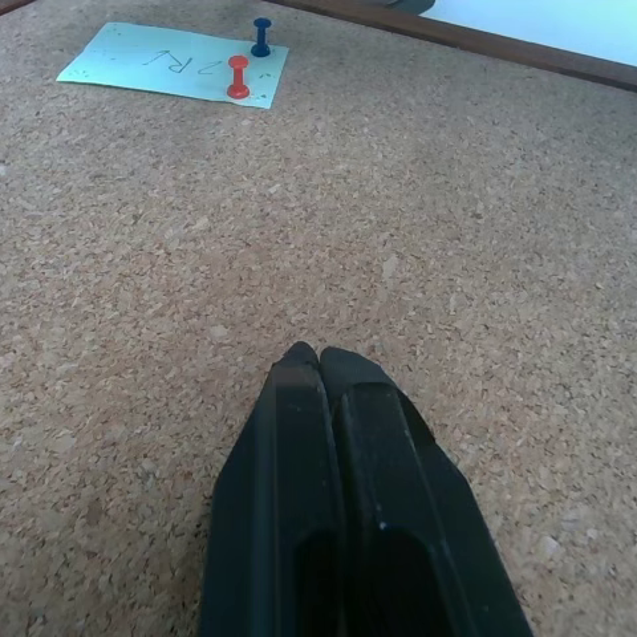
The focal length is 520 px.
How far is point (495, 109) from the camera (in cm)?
18.4
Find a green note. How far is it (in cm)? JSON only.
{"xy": [171, 67], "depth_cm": 18.9}
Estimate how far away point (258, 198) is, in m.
0.143
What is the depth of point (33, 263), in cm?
12.2
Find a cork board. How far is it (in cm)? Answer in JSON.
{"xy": [51, 370], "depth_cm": 10.4}
